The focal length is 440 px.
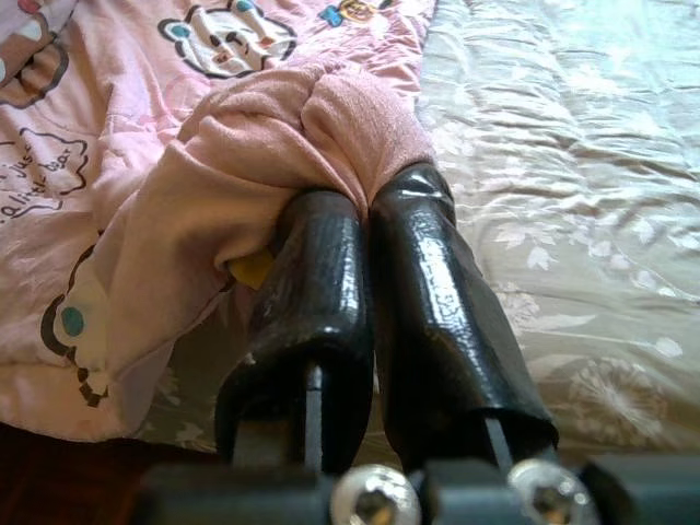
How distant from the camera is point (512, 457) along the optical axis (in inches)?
2.81

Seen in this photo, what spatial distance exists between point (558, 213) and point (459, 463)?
1.616 feet

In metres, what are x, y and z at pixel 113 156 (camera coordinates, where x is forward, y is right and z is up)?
(0.440, -0.238, 0.106)

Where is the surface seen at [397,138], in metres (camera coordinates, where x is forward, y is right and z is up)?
(0.093, 0.011, 0.026)

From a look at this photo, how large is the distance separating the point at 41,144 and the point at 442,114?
466 mm

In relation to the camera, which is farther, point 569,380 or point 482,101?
point 482,101

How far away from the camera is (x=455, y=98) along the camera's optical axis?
1.993 ft

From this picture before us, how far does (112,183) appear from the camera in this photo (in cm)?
40.8

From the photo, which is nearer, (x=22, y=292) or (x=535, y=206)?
(x=22, y=292)

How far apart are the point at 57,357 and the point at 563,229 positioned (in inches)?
20.53

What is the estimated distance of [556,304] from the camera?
42.4 cm

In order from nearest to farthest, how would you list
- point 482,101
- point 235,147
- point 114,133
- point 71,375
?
point 235,147, point 71,375, point 114,133, point 482,101

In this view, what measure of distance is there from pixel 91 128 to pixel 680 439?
647 millimetres

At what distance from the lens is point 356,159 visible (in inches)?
3.65

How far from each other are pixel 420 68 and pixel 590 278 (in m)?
0.39

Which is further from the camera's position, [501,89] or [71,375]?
[501,89]

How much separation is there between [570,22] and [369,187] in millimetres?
884

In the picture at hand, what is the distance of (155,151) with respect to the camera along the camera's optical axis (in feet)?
1.53

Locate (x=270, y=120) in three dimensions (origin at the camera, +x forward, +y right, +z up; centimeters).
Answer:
(9.8, -1.7, 3.2)

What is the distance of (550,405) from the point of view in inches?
15.30

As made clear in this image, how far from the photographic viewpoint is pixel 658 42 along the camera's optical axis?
74.4 centimetres

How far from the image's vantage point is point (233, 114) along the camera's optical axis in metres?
0.10

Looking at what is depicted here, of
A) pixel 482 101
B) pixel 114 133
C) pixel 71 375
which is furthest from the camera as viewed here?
pixel 482 101
